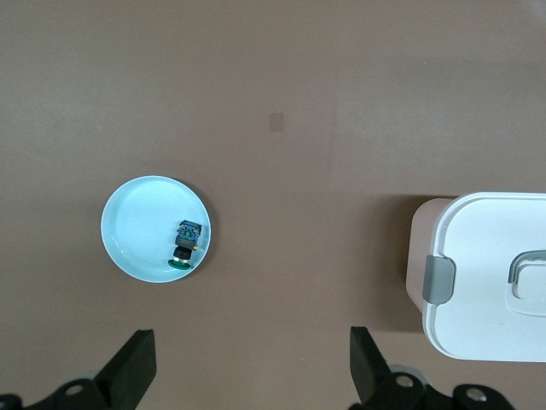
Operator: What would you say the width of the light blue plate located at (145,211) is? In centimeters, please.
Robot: 18.5 centimeters
